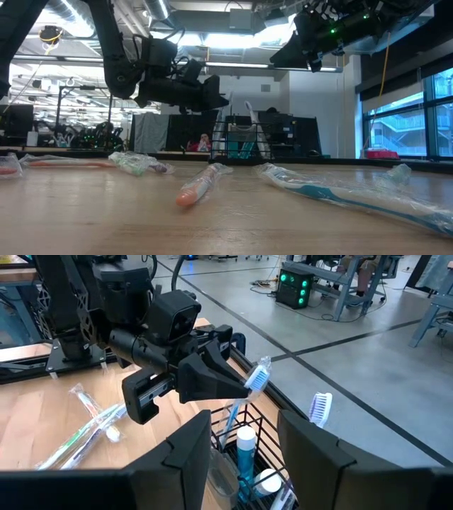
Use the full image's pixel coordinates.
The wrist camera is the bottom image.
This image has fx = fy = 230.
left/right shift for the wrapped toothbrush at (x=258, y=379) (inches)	right by 0.9
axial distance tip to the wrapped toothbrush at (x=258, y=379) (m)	0.127
